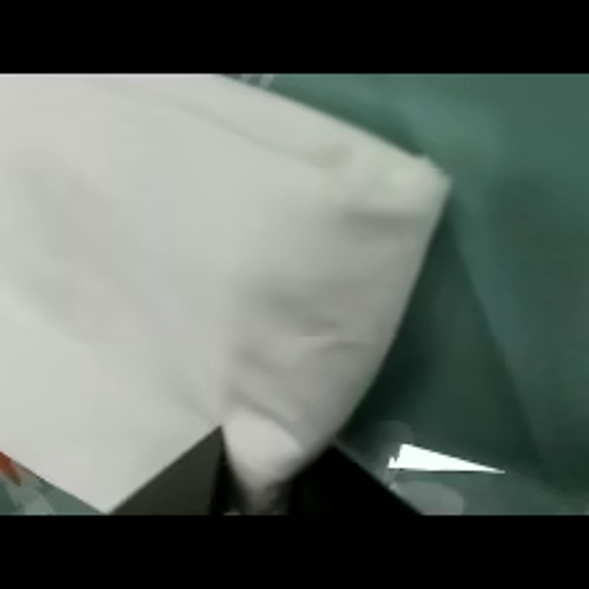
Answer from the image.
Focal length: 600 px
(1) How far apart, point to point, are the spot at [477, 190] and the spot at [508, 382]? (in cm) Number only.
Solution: 4
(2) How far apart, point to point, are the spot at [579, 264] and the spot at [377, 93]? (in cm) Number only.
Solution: 5
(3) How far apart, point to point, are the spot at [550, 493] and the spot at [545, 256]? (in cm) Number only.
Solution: 6
